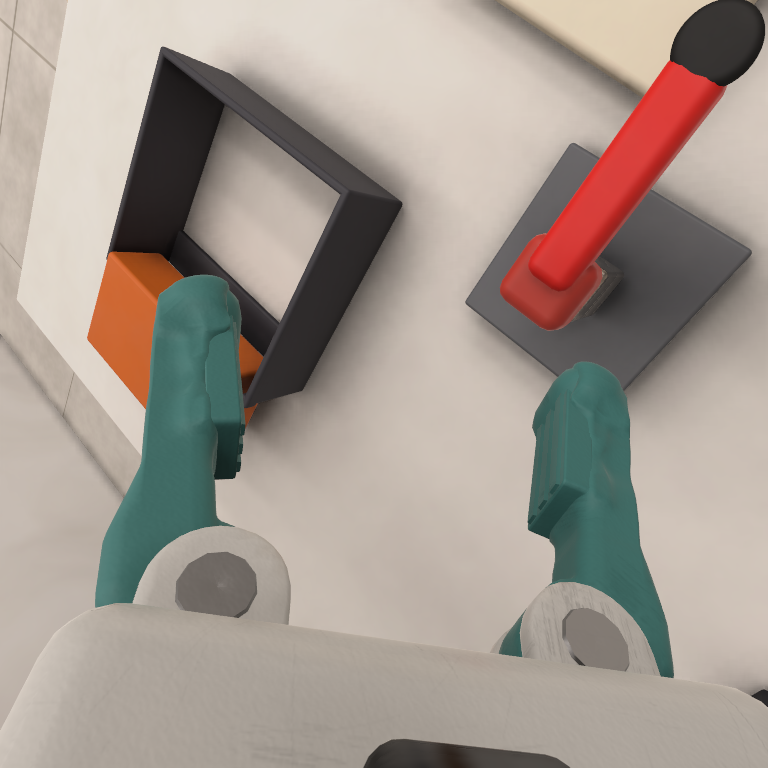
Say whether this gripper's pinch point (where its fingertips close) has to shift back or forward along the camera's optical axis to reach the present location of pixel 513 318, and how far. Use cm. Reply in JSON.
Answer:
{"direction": "forward", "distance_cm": 13.9}

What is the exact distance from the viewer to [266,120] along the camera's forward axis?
0.29 meters

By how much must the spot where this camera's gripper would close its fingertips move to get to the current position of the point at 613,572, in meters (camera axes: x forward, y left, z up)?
(-0.042, -0.033, -0.036)

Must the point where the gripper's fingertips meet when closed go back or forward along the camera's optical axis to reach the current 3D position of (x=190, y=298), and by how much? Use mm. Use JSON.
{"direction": "back", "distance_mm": 23}

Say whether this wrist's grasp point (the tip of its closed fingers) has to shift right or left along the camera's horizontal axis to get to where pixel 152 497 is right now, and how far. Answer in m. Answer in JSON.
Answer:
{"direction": "left", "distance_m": 0.035}

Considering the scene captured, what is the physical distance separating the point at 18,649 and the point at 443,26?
1872mm

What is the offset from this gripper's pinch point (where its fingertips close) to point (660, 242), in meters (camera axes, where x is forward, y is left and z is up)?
(0.099, -0.116, 0.054)

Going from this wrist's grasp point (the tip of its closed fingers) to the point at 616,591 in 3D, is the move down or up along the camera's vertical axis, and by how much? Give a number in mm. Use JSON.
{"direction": "down", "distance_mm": 38}

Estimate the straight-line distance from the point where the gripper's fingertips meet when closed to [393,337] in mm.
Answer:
203

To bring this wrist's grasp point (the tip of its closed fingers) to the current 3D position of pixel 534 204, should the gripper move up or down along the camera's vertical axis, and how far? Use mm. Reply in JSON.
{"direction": "up", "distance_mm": 79}

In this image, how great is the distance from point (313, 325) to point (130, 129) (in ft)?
0.86

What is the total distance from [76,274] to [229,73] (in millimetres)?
272

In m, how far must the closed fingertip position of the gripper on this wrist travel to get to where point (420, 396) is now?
0.20

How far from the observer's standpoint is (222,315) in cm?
10.1

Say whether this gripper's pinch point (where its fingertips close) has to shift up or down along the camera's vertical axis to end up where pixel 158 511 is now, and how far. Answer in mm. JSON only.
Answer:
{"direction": "down", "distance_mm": 24}

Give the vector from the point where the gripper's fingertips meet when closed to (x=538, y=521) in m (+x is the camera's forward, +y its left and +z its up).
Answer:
(-0.023, -0.027, -0.033)

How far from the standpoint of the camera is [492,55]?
26.3 centimetres

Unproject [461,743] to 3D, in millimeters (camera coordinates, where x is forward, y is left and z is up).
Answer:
(42, -6, -30)

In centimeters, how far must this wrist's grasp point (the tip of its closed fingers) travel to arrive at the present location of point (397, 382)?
20.6

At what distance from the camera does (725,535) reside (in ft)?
0.80
